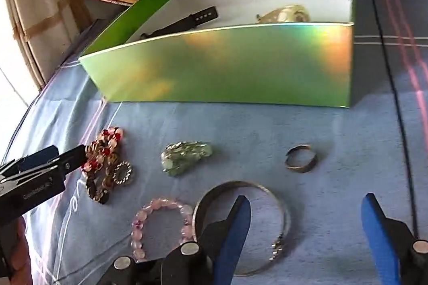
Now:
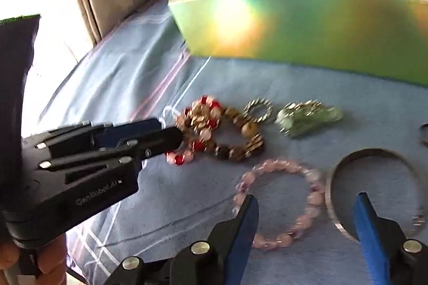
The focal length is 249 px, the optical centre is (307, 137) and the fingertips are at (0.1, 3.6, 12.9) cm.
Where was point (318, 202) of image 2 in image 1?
[188, 235]
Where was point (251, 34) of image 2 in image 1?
[143, 80]
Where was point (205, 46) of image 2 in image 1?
[116, 93]
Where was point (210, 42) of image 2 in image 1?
[118, 89]
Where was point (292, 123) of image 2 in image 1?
[172, 163]
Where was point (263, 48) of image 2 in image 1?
[158, 91]
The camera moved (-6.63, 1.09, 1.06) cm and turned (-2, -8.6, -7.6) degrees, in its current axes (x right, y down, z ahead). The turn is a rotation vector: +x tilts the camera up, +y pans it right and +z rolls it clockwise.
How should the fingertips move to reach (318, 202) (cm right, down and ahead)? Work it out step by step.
In image 1: (188, 235)
Lens distortion: too large to triangulate
Estimated depth ≈ 13.9 cm
Right of the camera ≈ 0.6 cm
Down from the camera ≈ 3.8 cm
From the fingertips = (right, down, depth) - fingertips = (0.6, 3.8, 13.9) - (0.1, 3.6, 12.9) = (0.5, 0.2, 1.0) cm
If I closed now, would that point be between the fingertips? maybe
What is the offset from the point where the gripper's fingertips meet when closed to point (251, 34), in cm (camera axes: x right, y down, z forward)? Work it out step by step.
In image 1: (143, 80)
Lens distortion: too large to triangulate
Estimated depth ≈ 19.6 cm
Right of the camera ≈ -4.8 cm
Down from the camera ≈ -8.8 cm
From the fingertips = (right, down, depth) - fingertips = (-4.8, -8.8, 19.6) - (0.1, 3.6, 12.9) = (-4.9, -12.4, 6.7) cm
If I closed now, would that point be between the fingertips? no
